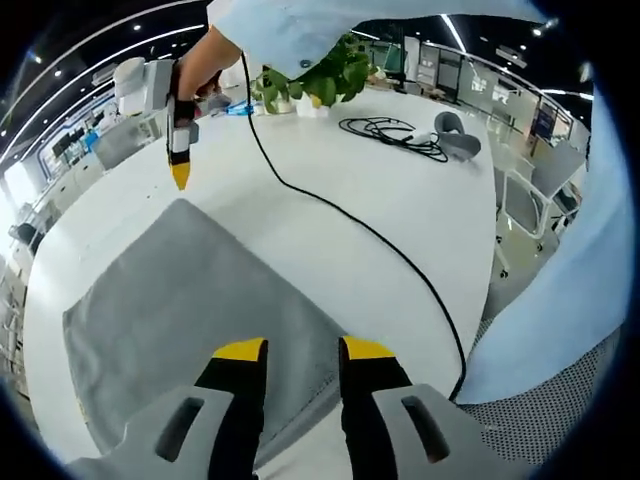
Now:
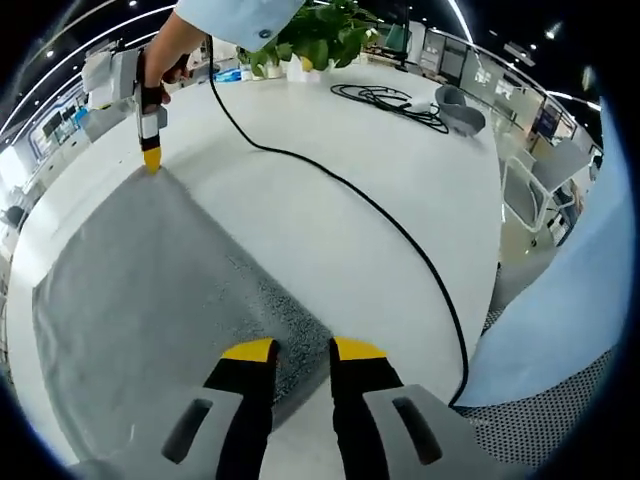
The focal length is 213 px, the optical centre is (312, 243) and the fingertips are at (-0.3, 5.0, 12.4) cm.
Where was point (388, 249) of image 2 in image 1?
[394, 272]
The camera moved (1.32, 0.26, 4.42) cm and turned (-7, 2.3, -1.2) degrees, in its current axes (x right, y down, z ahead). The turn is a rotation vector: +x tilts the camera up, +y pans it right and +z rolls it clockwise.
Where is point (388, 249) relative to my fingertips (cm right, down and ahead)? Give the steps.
In image 1: (394, 272)
Lens distortion: small
Without the rotation = (394, 272) rotated by (7, -2.3, 1.2) degrees = (383, 247)
Shift in x = 383 - 388 = -5 px, too small to triangulate
Estimated depth ≈ 17.4 cm
Right of the camera ≈ 6.6 cm
Down from the camera ≈ 0.5 cm
Offset = (right, down, depth) - fingertips = (6.6, 0.5, 17.4) - (-0.3, 5.0, 12.4) = (6.9, -4.5, 5.0) cm
Between the fingers? no
